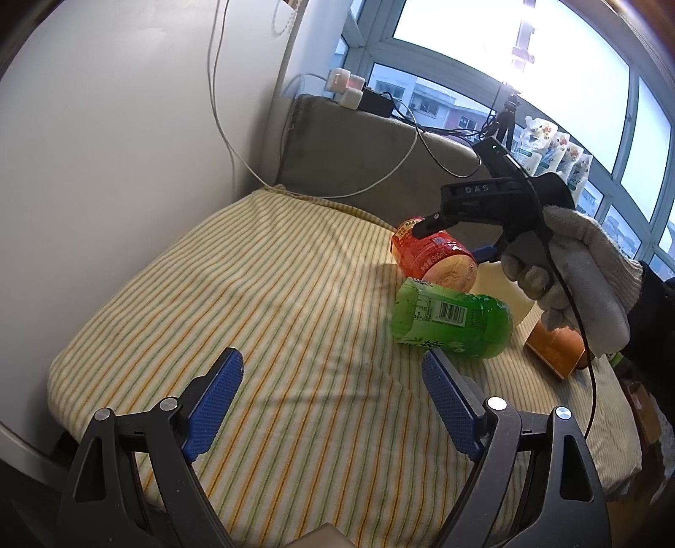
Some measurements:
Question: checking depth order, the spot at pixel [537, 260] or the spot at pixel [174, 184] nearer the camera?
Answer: The spot at pixel [537, 260]

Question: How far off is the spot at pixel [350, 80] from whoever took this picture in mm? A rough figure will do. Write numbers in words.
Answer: Three hundred seventy-six millimetres

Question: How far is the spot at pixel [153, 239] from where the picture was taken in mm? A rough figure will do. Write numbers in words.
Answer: Two hundred seventy millimetres

